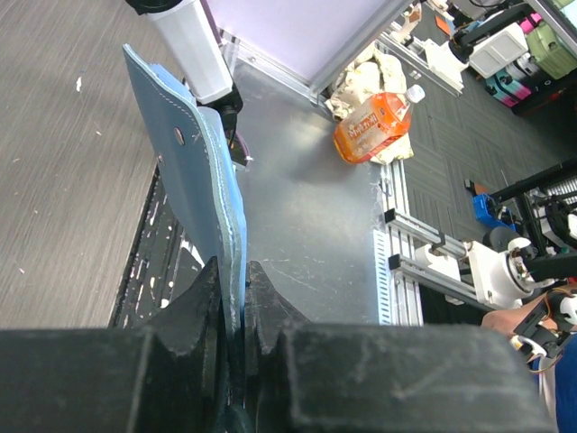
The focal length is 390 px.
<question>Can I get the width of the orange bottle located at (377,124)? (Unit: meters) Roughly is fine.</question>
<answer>Roughly 0.10 meters.</answer>
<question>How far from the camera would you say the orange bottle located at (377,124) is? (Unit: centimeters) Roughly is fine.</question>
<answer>Roughly 78 centimeters.</answer>
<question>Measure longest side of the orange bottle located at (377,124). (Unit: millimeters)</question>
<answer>Roughly 204 millimeters.</answer>
